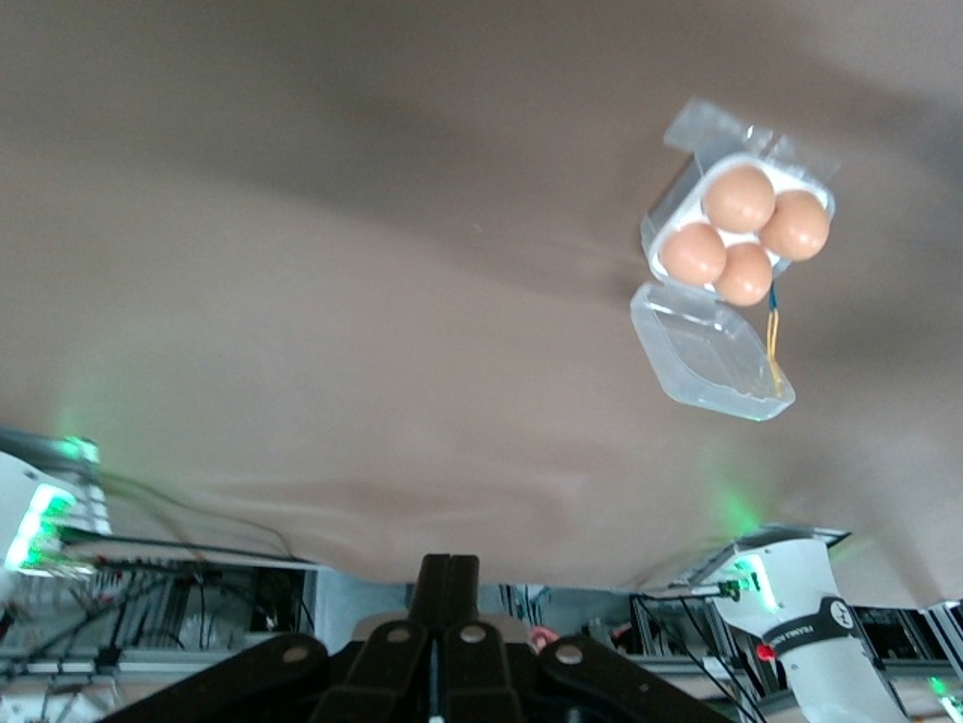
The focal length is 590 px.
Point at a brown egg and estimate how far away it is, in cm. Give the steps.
Position in the image: (741, 196)
Edge pixels: (725, 172), (754, 230)
Size in the image = √((754 − 725)² + (230 − 172)²) = 65 px
Physical size ≈ 4.2 cm
Distance = focal length × physical size / size in the image = 590 × 4.2 / 65 = 38.1 cm
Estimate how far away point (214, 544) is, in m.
0.767
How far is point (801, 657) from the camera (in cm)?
86.9
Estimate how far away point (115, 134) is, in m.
0.342
